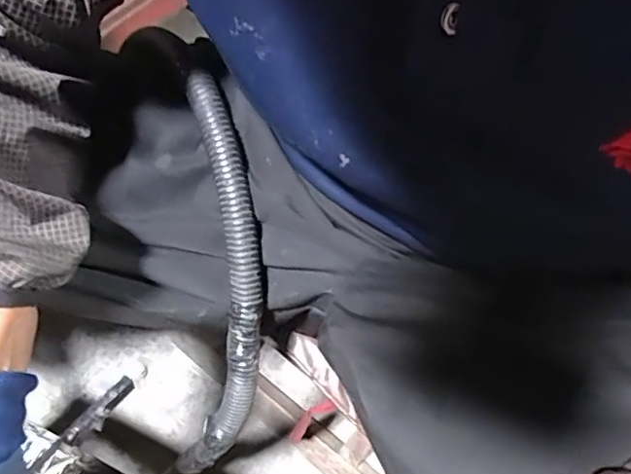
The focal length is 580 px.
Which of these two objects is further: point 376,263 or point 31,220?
point 376,263

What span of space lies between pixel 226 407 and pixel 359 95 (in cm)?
26.6

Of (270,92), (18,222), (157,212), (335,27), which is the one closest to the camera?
(335,27)

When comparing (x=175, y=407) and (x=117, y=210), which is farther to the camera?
(x=175, y=407)

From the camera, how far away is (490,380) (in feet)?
1.031

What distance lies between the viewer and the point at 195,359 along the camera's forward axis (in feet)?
2.217

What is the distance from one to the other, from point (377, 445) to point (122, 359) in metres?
0.403

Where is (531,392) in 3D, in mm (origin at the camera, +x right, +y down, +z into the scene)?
(105, 78, 304)

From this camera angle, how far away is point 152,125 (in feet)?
1.196

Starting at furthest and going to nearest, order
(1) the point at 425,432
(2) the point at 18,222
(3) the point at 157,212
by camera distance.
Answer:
1. (3) the point at 157,212
2. (1) the point at 425,432
3. (2) the point at 18,222

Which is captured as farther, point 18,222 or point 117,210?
point 117,210

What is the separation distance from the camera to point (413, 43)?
0.694 ft

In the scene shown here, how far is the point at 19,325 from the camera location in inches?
10.88

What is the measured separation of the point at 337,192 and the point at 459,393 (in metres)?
0.127

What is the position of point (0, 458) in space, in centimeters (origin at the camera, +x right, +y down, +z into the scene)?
(-14.9, 10.5, 25.2)

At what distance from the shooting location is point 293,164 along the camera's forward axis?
1.120 ft

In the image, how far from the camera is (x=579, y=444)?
0.286 m

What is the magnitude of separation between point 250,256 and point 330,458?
0.355 m

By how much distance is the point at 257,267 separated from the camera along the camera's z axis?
36.2 cm

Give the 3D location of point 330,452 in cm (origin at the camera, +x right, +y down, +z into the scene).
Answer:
(1.4, 22.9, 61.3)

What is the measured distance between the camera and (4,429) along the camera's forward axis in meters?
0.256

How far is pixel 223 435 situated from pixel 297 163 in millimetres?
216

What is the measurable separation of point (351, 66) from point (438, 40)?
0.101 feet
